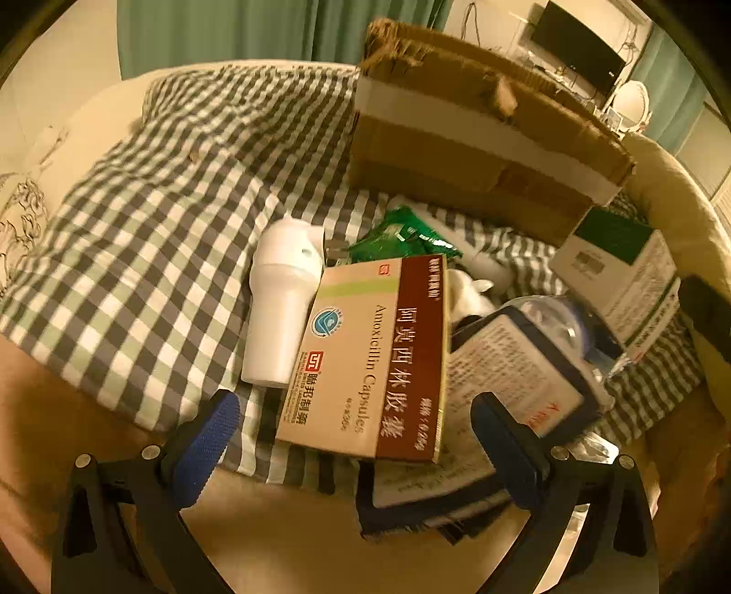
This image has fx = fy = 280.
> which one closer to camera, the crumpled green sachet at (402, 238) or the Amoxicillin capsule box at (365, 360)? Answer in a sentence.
The Amoxicillin capsule box is nearer.
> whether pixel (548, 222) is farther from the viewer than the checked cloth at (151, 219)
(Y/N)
Y
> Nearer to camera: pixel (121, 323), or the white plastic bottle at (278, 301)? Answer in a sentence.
Pixel (121, 323) is the nearer one.
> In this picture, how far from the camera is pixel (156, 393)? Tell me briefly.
0.099m.
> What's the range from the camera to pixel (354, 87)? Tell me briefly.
0.340m or so.
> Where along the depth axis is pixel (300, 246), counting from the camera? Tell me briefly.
Close to 0.155m.
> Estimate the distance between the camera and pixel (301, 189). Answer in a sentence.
Pixel (301, 189) sits about 0.223m away.
